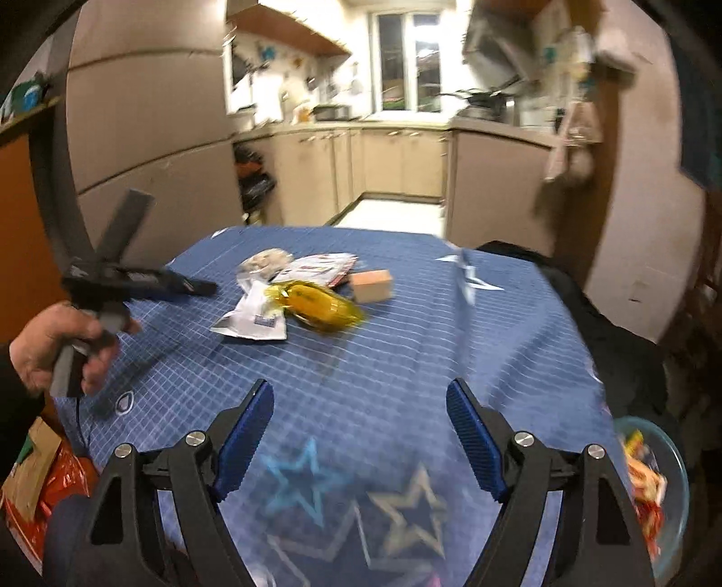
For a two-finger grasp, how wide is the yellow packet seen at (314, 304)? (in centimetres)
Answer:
Roughly 4.6 cm.
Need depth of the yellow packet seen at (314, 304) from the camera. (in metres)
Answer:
That's 0.302 m.
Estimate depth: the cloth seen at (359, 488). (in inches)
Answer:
About 7.0 in from the camera.
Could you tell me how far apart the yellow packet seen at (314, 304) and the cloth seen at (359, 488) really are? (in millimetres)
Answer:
They're about 193 mm apart.
